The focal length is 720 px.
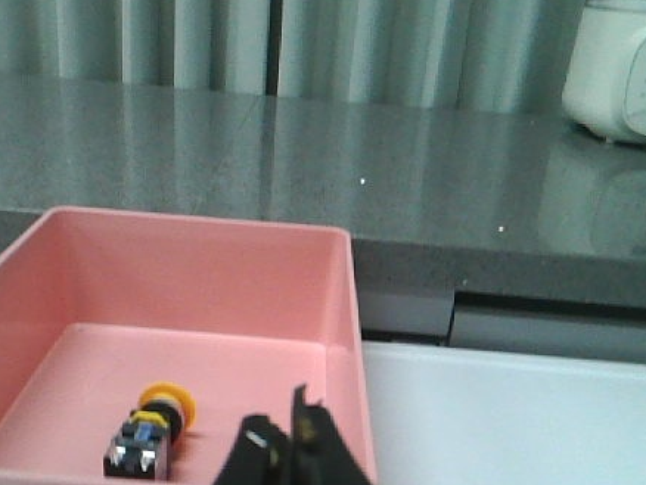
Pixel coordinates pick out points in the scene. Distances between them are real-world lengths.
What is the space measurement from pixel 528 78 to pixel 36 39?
31.65 inches

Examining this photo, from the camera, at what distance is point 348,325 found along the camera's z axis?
1.487 ft

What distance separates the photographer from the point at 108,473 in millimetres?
407

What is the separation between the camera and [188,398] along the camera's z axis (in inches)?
18.33

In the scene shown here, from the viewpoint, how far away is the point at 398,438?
512 millimetres

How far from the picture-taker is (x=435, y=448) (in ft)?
1.657

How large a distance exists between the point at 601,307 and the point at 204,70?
2.515 ft

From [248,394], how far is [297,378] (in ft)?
0.147

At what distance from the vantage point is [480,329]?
0.644 m

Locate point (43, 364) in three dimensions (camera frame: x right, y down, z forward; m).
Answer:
(-0.214, 0.093, 0.541)

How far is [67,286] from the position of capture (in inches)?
22.98

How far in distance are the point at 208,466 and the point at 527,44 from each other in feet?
3.025

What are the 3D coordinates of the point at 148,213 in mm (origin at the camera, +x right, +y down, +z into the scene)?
(-147, -25, 605)

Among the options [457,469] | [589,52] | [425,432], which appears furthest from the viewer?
[589,52]

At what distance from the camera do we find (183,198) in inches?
25.57

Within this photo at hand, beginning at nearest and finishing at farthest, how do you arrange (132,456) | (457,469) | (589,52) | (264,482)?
(264,482) < (132,456) < (457,469) < (589,52)

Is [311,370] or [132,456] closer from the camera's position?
[132,456]

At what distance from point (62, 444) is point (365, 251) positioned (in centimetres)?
28.1

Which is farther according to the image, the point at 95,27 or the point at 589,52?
the point at 95,27

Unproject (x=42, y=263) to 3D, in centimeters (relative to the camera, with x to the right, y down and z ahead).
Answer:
(-21.3, 1.6, 53.9)

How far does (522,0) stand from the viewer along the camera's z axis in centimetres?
114.7

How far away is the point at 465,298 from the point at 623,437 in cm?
16.5

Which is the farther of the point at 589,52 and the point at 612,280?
the point at 589,52
